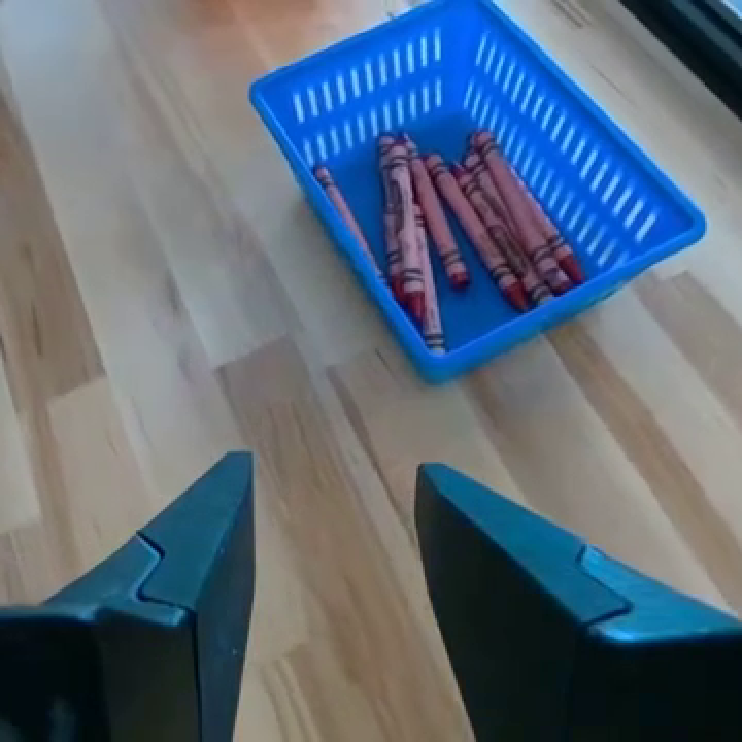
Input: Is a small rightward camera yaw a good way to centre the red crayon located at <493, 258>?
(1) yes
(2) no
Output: 1
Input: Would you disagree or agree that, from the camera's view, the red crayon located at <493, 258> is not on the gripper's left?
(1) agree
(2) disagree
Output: 1
